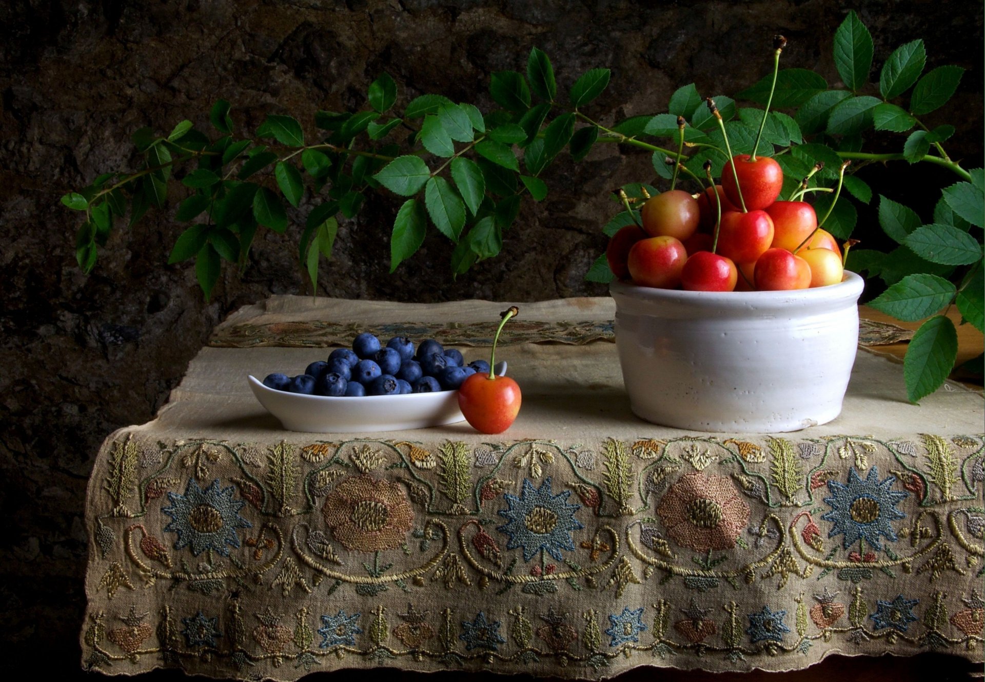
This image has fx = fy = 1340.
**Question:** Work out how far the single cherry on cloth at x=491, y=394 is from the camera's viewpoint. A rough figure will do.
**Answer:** Roughly 57cm.

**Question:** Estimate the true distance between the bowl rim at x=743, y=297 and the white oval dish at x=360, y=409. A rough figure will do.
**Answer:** Close to 17cm.

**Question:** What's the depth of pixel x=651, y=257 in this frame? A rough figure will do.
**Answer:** 57cm from the camera.

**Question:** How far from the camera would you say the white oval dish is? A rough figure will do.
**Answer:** Approximately 58cm.

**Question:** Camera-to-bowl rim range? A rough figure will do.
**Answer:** Roughly 55cm.

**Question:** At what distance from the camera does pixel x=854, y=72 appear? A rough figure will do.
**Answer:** I'd say 64cm.

